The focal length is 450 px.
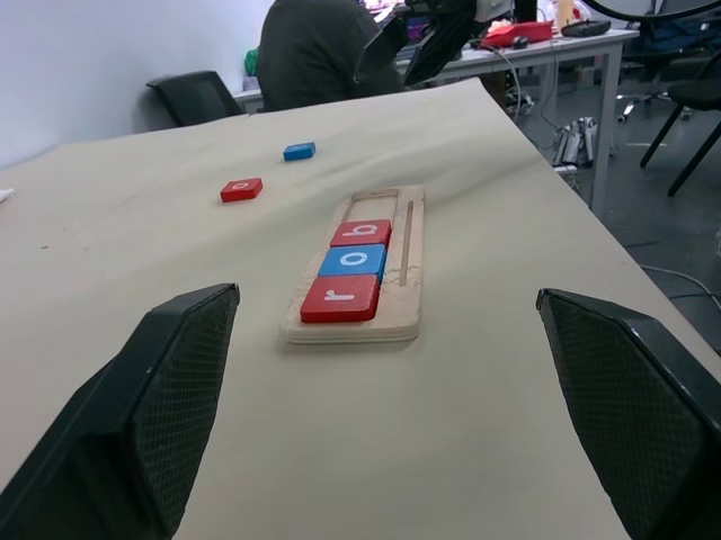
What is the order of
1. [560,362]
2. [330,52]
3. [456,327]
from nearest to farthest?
1. [560,362]
2. [456,327]
3. [330,52]

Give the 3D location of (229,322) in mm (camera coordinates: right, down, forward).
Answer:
(-30, 11, 100)

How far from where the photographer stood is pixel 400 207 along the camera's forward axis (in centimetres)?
27.4

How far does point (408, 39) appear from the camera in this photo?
1.142 feet

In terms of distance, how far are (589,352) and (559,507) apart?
0.037 metres

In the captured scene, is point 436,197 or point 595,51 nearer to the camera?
point 436,197

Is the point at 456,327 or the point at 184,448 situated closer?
the point at 184,448

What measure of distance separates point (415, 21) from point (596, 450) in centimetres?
34.5

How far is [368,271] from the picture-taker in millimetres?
202

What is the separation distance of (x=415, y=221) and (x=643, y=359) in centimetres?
19.2

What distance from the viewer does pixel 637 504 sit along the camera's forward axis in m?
0.068

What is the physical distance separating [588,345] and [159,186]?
0.448 metres

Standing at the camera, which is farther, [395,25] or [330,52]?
[330,52]

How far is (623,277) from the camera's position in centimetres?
18.6

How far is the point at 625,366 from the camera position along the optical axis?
7.0 cm

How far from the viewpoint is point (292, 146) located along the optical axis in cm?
45.9

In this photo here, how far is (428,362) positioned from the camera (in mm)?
159

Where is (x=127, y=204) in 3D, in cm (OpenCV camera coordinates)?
(-21.6, -6.5, 40.6)

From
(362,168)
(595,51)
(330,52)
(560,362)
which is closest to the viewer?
(560,362)

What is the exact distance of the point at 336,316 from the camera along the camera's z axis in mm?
178

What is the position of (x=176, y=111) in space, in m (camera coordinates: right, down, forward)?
(-0.444, -0.393, 1.058)

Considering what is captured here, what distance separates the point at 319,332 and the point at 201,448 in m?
0.098

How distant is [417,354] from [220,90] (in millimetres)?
1314
